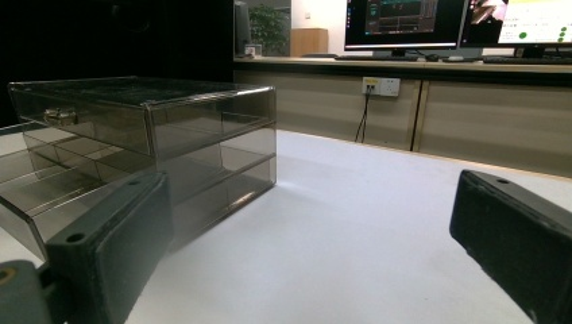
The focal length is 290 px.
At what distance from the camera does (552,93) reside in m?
0.803

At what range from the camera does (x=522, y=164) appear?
2.849 ft

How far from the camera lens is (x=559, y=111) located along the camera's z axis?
0.802 metres
